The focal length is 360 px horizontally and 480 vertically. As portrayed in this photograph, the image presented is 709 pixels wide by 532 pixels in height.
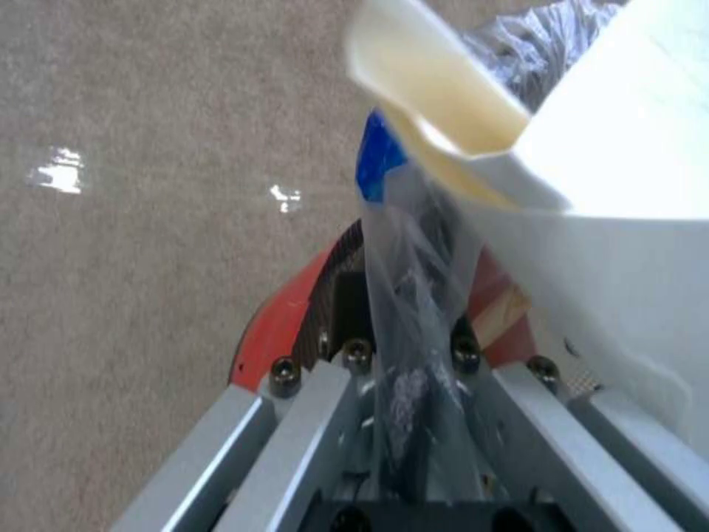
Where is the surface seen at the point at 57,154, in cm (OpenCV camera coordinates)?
(-33.4, -9.2, 40.3)

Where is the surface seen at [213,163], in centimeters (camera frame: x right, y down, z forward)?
(-18.7, -10.0, 47.8)

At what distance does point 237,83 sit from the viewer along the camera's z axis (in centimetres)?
52.8

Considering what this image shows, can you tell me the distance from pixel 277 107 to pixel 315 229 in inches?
6.15

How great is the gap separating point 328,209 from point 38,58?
0.371 metres

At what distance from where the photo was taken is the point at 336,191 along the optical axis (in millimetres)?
546

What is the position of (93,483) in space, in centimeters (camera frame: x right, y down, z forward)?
(-24.6, 15.5, 33.7)

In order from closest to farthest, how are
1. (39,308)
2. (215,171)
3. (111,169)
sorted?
(39,308) < (111,169) < (215,171)

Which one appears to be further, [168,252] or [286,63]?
[286,63]

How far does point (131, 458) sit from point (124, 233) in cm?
18.3

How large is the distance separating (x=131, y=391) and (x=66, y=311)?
0.089m

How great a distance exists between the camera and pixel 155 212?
0.430 m

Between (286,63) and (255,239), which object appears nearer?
(255,239)

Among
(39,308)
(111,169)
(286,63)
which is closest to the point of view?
(39,308)

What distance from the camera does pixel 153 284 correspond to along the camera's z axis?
407mm

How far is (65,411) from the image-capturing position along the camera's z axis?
34.3 centimetres

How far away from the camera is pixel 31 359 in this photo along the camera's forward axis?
34.4 cm

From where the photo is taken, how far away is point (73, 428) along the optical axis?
13.46 inches

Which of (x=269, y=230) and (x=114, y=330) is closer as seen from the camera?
(x=114, y=330)

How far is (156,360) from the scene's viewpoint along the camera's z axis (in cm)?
38.7

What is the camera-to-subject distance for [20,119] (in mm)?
398

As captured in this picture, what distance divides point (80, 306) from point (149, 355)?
3.07 inches

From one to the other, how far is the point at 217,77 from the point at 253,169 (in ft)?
0.389
